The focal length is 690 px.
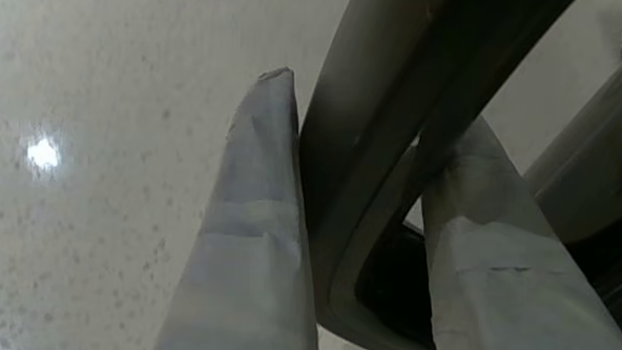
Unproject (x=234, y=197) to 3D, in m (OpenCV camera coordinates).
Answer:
(-0.011, 0.003, 0.103)

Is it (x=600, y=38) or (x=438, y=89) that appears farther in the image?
(x=600, y=38)

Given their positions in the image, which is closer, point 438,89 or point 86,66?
point 438,89

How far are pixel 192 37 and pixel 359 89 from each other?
34.2 cm

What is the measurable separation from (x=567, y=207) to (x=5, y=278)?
26.8 cm

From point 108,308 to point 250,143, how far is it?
0.229 meters

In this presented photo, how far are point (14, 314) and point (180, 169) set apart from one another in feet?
0.350

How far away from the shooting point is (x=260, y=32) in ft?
1.415

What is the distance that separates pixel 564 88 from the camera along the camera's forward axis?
1.362 feet

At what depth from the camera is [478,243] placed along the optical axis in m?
0.095

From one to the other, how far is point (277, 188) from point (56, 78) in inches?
13.14

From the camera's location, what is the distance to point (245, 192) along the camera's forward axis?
0.103 m

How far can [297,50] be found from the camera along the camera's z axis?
423mm

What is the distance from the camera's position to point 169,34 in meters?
0.426

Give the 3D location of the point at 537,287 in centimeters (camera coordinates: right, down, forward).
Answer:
(2.8, 1.4, 8.8)

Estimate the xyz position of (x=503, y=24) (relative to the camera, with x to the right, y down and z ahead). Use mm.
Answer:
(24, -18, 84)

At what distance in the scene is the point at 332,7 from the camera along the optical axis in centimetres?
44.9

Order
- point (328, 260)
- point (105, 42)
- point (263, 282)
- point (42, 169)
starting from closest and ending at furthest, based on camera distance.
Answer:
1. point (263, 282)
2. point (328, 260)
3. point (42, 169)
4. point (105, 42)

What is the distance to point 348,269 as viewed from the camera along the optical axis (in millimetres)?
134

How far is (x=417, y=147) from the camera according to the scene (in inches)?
4.05

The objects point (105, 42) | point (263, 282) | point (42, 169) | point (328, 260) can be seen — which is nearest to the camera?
point (263, 282)

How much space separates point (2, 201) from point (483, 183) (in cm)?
30.3

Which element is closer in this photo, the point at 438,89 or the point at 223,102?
the point at 438,89
